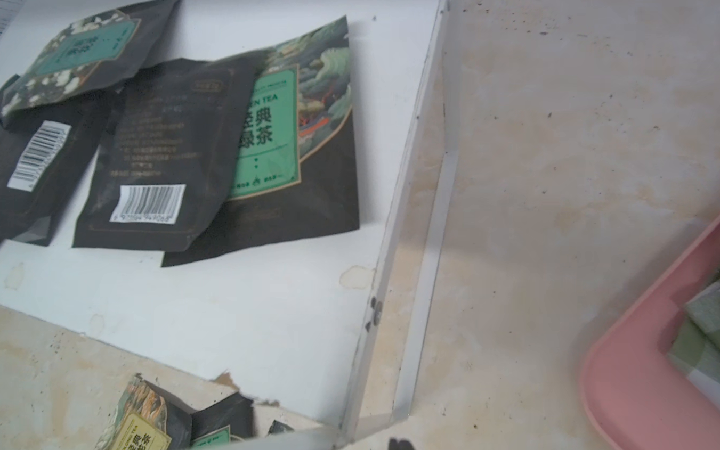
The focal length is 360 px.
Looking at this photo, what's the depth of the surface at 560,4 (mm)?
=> I'd say 338 mm.
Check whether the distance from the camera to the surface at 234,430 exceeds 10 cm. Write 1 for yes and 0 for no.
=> 1
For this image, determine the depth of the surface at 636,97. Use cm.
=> That's 28.6 cm.
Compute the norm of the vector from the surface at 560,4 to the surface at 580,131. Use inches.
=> Approximately 5.0 in.
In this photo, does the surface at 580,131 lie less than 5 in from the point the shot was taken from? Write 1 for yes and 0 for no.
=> 0
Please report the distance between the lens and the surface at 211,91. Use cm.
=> 15.4 cm or so.
